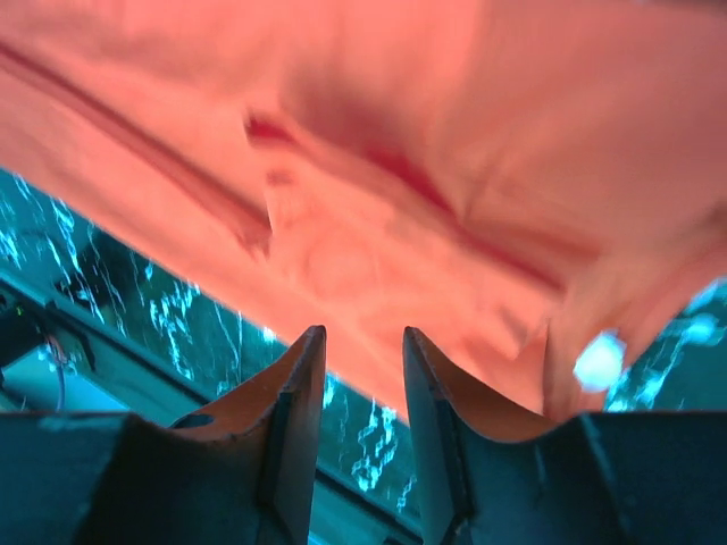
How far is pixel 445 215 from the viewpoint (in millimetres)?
193

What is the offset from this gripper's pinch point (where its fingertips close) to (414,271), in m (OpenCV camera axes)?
(0.024, -0.022, 0.068)

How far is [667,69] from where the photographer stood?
0.142 metres

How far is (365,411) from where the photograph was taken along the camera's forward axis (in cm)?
33.5

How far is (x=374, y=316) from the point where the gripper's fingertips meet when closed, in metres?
0.110

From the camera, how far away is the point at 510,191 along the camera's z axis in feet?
0.577

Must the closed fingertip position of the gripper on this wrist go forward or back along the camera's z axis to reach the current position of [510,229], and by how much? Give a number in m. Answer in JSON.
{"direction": "forward", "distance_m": 0.032}

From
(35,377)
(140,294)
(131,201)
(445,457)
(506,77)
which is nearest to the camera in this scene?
(445,457)

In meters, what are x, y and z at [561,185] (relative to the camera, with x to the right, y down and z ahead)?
(0.073, -0.035, 0.167)

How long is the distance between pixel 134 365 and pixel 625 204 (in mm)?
514

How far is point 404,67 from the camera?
18.4 cm

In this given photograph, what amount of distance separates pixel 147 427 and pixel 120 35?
0.938ft

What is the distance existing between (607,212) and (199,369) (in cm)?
38.7

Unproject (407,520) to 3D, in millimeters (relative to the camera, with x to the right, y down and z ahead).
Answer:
(35, 216, 393)

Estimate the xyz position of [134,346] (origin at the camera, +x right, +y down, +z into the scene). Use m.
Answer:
(-0.253, 0.075, 0.479)

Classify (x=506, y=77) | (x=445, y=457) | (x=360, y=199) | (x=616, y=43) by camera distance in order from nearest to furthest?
(x=445, y=457), (x=616, y=43), (x=506, y=77), (x=360, y=199)

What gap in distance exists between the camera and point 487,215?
0.598 ft

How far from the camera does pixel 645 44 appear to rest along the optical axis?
0.142 metres

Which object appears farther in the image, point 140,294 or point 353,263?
point 140,294

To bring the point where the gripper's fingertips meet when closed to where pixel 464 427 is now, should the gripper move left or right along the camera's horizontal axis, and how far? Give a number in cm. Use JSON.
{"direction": "right", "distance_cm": 1.7}

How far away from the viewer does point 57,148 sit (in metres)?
0.335

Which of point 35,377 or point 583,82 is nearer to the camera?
point 583,82

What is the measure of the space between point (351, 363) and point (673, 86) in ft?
0.718

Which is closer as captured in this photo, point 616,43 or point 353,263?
point 616,43

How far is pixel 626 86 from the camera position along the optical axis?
5.86 inches

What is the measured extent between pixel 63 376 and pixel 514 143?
28.28 inches

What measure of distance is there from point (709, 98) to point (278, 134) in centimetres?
17.1
